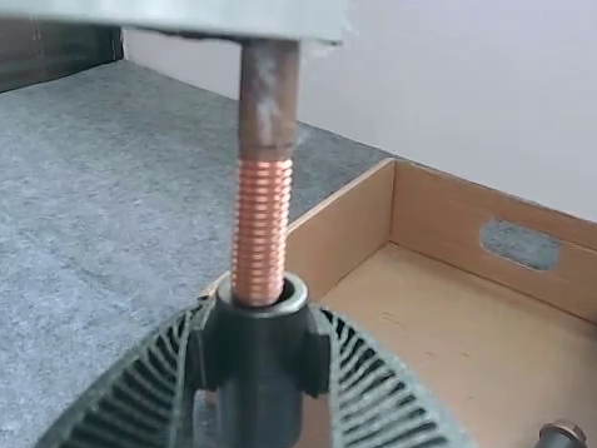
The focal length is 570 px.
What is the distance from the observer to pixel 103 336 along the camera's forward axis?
1.117ft

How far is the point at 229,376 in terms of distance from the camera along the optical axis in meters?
0.111

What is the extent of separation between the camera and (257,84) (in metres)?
0.097

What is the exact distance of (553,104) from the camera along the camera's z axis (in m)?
0.422

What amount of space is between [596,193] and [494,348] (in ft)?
0.581

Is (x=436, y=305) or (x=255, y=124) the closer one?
(x=255, y=124)

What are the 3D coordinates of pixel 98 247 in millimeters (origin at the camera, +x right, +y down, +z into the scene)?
(-145, 17, 419)

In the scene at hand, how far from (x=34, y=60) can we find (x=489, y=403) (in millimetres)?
668

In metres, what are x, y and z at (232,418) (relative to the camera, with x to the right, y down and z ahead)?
(-0.013, 0.038, 0.114)

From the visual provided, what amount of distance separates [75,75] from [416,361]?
646mm

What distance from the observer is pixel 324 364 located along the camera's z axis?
4.30 inches

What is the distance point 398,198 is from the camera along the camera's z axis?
0.384 m

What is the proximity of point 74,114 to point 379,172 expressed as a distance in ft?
1.410

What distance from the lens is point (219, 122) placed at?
2.049ft

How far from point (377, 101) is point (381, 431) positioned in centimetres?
46.4

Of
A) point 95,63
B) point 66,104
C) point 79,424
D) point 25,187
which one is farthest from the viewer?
point 95,63

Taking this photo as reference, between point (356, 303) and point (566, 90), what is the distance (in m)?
0.225

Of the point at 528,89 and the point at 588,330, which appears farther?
the point at 528,89

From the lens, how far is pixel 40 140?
0.582 meters

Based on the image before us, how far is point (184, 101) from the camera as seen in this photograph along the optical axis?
681mm

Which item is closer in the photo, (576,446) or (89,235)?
(576,446)

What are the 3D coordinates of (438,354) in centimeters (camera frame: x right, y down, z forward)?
(7.7, 7.2, 31.8)

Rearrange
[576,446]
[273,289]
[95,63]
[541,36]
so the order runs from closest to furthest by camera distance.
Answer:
[273,289]
[576,446]
[541,36]
[95,63]
